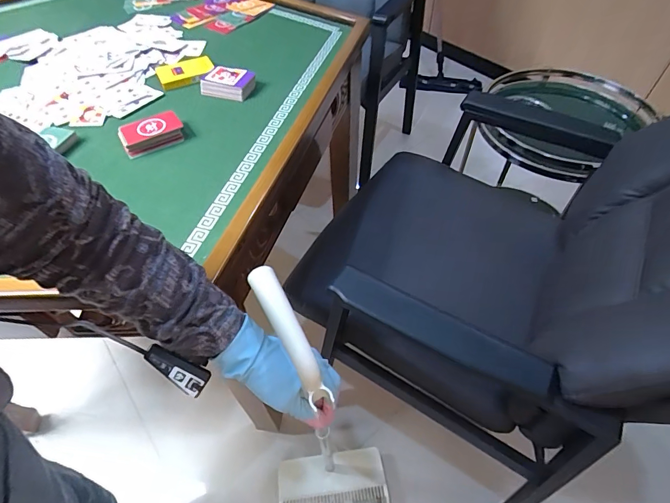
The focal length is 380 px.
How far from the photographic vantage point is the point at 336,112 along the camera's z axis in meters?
0.90

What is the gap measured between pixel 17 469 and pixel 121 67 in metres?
0.70

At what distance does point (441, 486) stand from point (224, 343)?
0.85 m

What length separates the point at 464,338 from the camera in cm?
48.7

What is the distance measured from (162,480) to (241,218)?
0.91 m

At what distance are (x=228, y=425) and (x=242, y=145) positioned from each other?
84.1 cm

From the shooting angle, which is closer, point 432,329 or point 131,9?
point 432,329

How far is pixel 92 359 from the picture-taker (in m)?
1.20

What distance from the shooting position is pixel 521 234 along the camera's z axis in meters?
0.86

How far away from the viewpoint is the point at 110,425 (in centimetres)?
112.0

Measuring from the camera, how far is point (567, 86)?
108.6 centimetres

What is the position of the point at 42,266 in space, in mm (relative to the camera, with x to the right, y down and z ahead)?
(-240, 13, 314)

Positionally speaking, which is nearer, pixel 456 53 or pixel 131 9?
pixel 131 9

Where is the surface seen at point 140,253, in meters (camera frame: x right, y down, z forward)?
(-0.176, 0.002, 0.347)

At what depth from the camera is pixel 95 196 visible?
0.32m

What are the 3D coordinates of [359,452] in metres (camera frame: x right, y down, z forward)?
(0.060, 0.501, 0.949)

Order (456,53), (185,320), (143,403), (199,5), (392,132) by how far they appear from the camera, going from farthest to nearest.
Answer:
1. (456,53)
2. (392,132)
3. (143,403)
4. (199,5)
5. (185,320)

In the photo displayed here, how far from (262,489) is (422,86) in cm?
201.7

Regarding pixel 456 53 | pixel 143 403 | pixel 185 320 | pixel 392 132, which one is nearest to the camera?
pixel 185 320

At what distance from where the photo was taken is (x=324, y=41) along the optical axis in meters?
0.84

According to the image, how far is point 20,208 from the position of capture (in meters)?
0.27

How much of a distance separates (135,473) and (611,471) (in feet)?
3.98

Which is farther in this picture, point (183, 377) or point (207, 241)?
point (207, 241)
